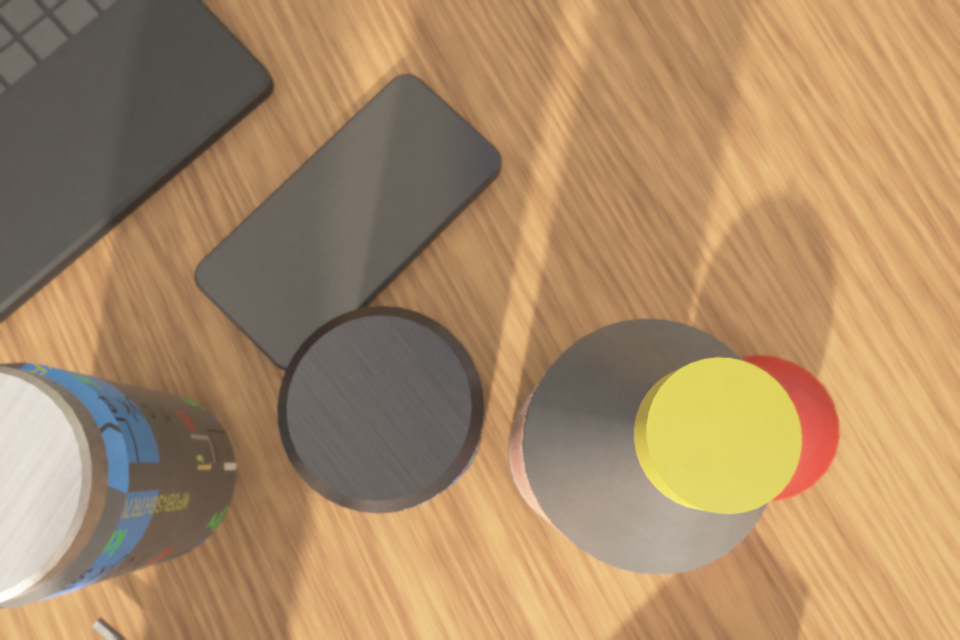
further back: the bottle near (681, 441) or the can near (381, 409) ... The can.
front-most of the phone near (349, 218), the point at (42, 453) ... The point at (42, 453).
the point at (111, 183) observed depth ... 38.3 cm.
